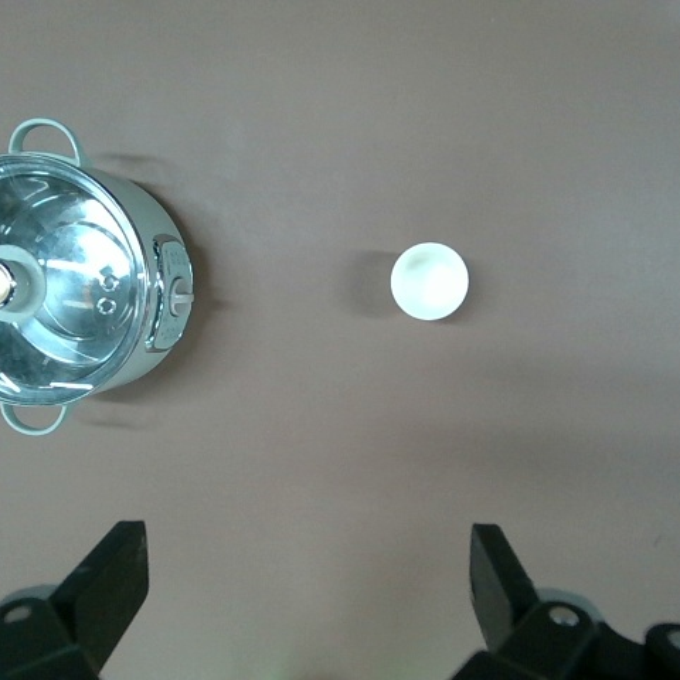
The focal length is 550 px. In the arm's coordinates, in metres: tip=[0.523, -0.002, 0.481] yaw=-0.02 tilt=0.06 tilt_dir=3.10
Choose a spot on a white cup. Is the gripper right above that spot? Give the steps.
White cup: at (428, 272)
Where the gripper would land: (359, 362)
Error right in the image ≈ 0.076 m
Error up in the image ≈ 0.102 m
Image right, in the arm's axes = (cos(yaw), sin(yaw)) = (cos(-0.02), sin(-0.02)) = (1.000, -0.020)
Image up, in the arm's axes = (-sin(yaw), cos(yaw)) = (0.020, 1.000)
Move = error right * image right + error up * image up = 0.076 * (1.000, -0.020) + 0.102 * (0.020, 1.000) = (0.078, 0.100) m
Goal = tip + move = (0.523, -0.002) + (0.078, 0.100) = (0.601, 0.098) m
Distance to move = sqrt(0.078^2 + 0.100^2) = 0.127 m
Lined up (within 0.02 m)? 0.127 >= 0.02, so no
